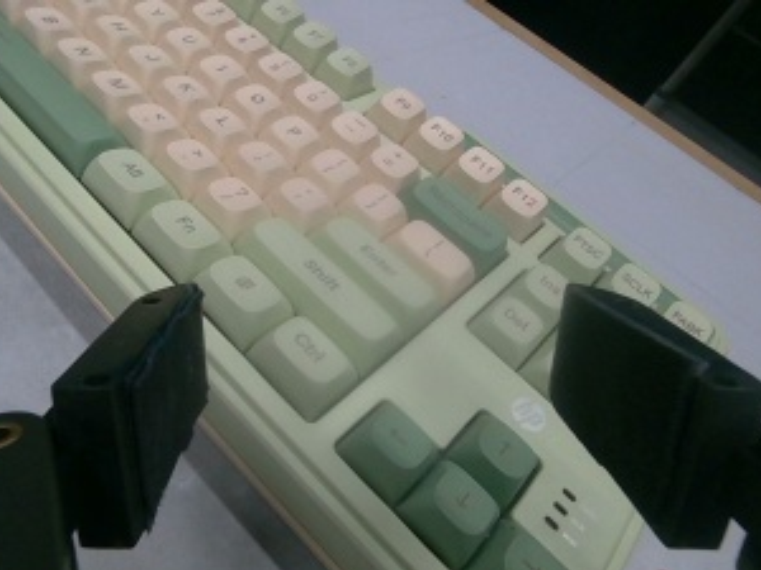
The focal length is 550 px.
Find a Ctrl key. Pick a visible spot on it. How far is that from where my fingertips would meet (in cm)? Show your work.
Where the fingertips would meet: pixel (379, 336), depth ≈ 11.2 cm
Ctrl key: pixel (298, 358), depth ≈ 12.9 cm
Forward = object depth − fingertip depth = 12.9 − 11.2 = 1.7 cm
Right of the fingertips ≈ -1.8 cm
Down from the fingertips ≈ 0.6 cm
Total distance = √(forward² + right² + down²) = √(1.7² + (-1.8)² + 0.6²) = 2.5 cm
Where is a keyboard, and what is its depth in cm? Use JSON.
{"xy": [196, 143], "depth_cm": 16.5}
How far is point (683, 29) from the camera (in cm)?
136.1
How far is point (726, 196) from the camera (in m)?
0.346
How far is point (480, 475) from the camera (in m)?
0.127
